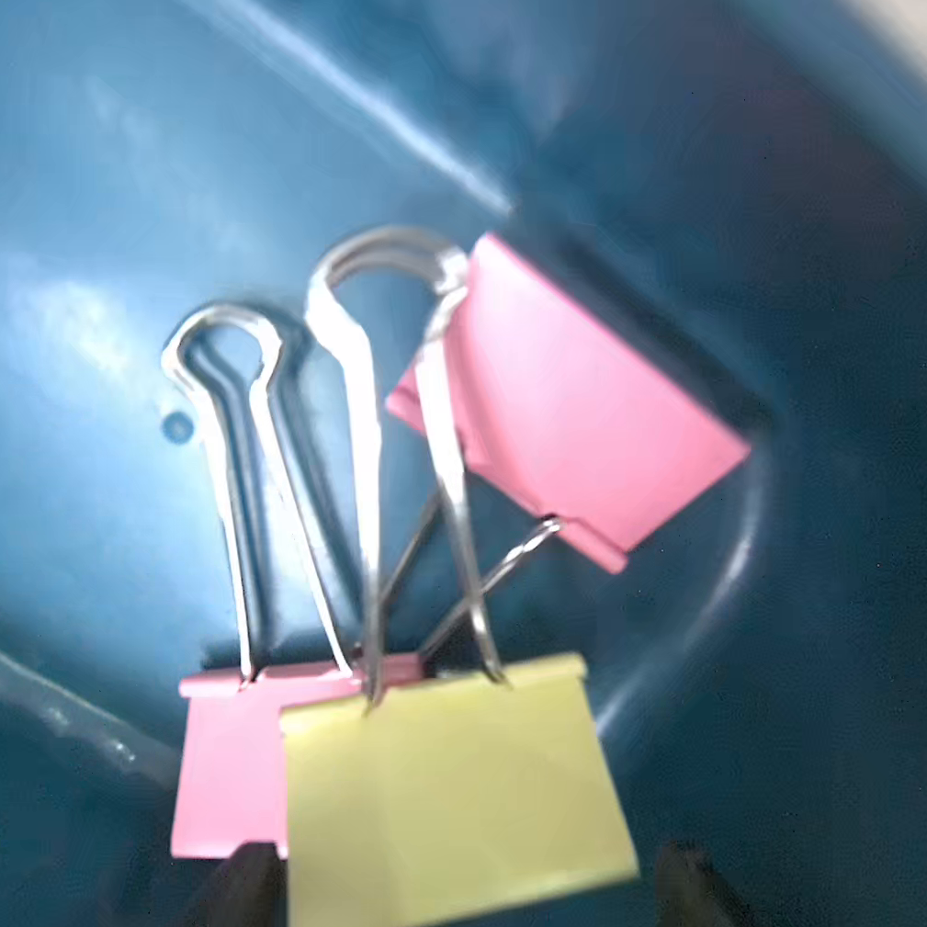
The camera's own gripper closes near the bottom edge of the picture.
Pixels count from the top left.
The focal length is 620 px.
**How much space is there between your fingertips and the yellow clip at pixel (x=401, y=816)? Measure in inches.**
It's 0.6 inches.

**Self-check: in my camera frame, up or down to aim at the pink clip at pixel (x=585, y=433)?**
Up in the wrist-cam view.

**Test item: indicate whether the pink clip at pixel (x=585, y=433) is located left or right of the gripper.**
From what I can see, right.

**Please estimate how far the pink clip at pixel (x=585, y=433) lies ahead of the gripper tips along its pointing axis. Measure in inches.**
1.8 inches more.

